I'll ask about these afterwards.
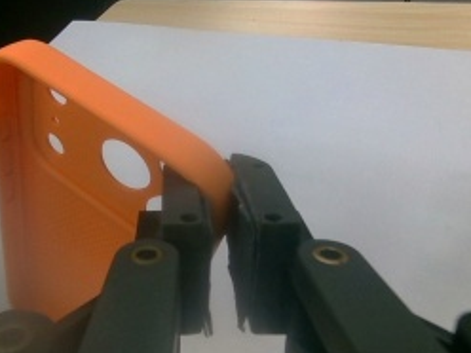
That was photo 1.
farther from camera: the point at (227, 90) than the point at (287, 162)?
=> Yep.
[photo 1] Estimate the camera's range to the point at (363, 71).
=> Approx. 37.1 cm.
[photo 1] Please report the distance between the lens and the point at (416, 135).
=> Approx. 31.5 cm.
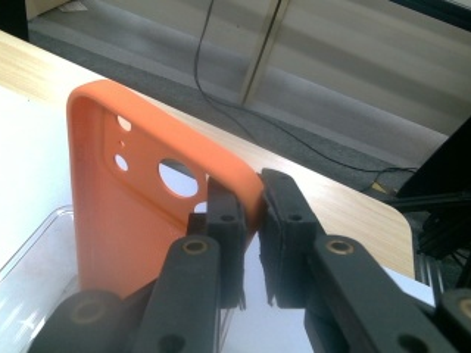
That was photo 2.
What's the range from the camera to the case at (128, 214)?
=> Approx. 12.4 cm.
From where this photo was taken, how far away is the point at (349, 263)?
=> Approx. 6.4 cm.
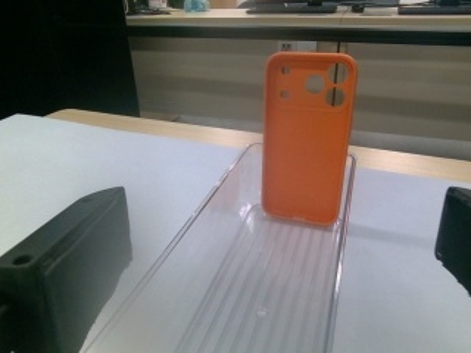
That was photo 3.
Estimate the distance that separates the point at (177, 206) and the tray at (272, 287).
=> Approx. 14.7 cm.
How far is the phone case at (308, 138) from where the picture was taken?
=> Approx. 28.0 cm.
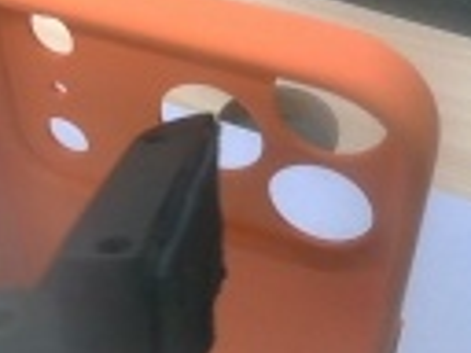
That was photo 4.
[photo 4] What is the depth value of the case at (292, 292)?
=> Approx. 13.5 cm.
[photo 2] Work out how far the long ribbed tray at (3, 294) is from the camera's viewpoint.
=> Approx. 18.7 cm.
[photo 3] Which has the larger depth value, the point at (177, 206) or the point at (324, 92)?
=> The point at (177, 206).
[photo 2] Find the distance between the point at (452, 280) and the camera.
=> Approx. 122.8 cm.
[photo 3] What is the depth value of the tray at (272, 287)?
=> Approx. 24.8 cm.
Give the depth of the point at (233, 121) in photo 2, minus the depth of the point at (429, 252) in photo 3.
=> 125.5 cm.
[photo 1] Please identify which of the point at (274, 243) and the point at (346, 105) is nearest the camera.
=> The point at (274, 243).
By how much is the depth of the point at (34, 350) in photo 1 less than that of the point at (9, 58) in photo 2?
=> 30.9 cm.
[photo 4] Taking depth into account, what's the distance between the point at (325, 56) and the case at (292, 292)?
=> Approx. 5.1 cm.
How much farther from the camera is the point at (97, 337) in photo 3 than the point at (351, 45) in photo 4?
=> 12.7 cm.
